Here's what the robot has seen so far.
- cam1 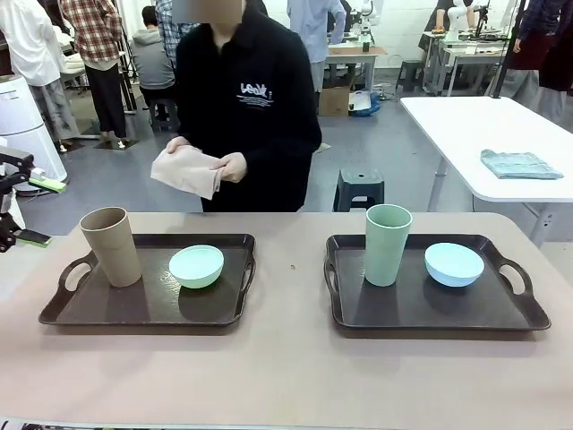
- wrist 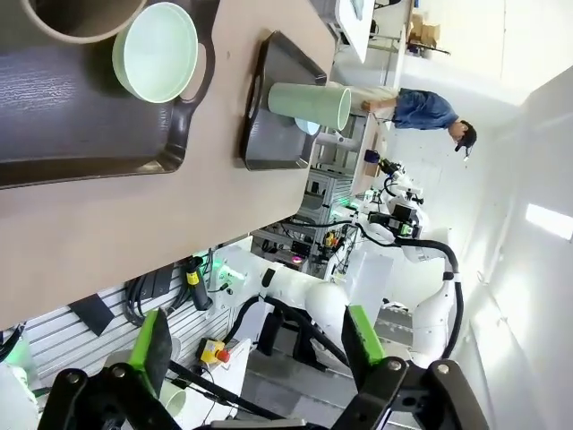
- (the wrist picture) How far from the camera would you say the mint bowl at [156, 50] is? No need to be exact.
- 1 ft
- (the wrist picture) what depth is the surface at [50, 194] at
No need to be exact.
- 1 ft
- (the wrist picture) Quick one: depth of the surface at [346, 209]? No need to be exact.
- 9 ft
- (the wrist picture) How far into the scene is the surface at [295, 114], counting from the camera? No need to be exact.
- 2 ft
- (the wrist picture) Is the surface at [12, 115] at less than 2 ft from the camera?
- Yes
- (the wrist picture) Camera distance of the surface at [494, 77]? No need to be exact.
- 10 ft
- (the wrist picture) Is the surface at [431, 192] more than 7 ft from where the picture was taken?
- Yes
